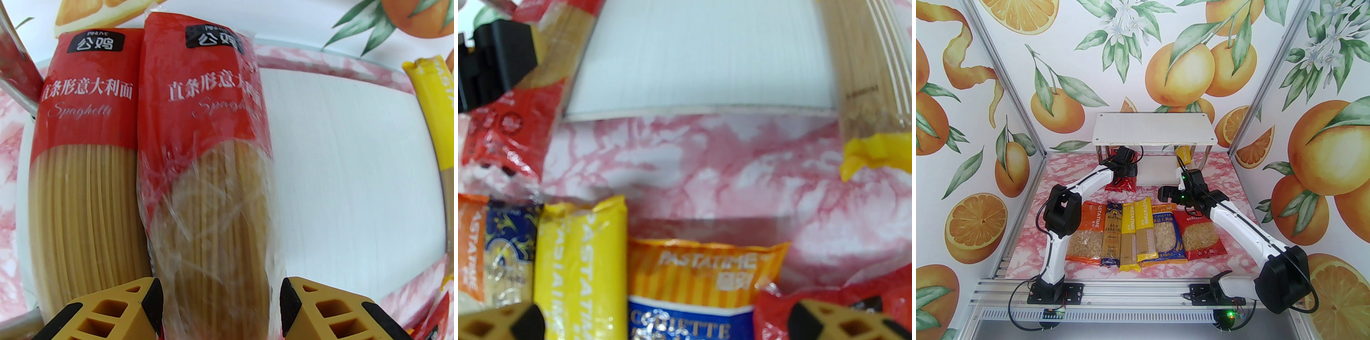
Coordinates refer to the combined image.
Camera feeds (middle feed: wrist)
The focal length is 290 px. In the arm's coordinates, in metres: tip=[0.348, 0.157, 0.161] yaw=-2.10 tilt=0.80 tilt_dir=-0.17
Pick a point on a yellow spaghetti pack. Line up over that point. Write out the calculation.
Yellow spaghetti pack: pixel (874, 74)
Going straight down, the gripper lands at: (723, 293)
Offset right in the image ≈ 0.119 m
Offset up in the image ≈ 0.124 m
Image right, in the arm's axes = (cos(yaw), sin(yaw)) = (cos(-2.10), sin(-2.10)) = (-0.505, -0.863)
Image up, in the arm's axes = (-sin(yaw), cos(yaw)) = (0.863, -0.505)
Move = offset right * image right + offset up * image up = 0.119 * (-0.505, -0.863) + 0.124 * (0.863, -0.505) = (0.047, -0.165) m
Target = tip + move = (0.348, 0.157) + (0.047, -0.165) = (0.395, -0.008) m
Length of the move = sqrt(0.047^2 + (-0.165)^2) = 0.172 m
Already lined up (within 0.02 m)? 0.172 >= 0.02, so no
